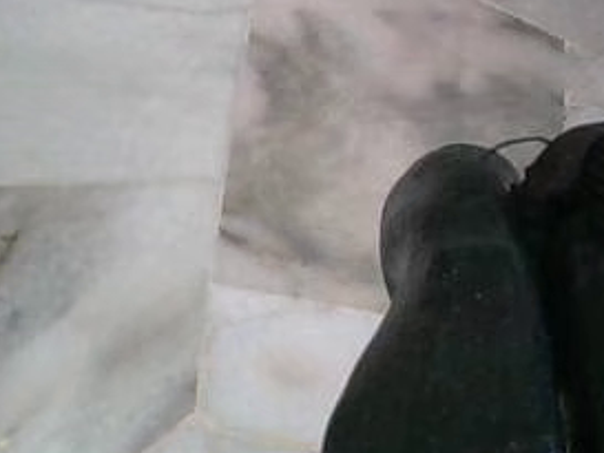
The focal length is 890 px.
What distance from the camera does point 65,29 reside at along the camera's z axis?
0.90 meters

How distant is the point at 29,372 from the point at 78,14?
34.6 cm

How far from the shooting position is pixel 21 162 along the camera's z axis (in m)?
0.87

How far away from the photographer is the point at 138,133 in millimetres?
850

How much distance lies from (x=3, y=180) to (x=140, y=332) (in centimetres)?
20.8

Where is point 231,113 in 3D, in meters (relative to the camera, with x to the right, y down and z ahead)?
(-0.063, -0.104, 0.833)

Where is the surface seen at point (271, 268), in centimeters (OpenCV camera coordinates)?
(-2.4, 3.6, 77.6)

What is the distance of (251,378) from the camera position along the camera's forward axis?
2.464 feet

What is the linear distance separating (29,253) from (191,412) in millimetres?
213

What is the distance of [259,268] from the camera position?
2.554ft

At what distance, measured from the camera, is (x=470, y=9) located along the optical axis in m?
0.81

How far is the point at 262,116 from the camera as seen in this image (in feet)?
2.71

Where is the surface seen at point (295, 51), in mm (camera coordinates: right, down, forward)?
(-5, -164, 838)

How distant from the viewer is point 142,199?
827 mm

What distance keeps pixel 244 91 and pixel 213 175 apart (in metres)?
0.09

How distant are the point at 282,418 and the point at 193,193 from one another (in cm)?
21.6

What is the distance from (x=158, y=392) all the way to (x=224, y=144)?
0.22 m

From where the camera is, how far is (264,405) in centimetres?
74.5
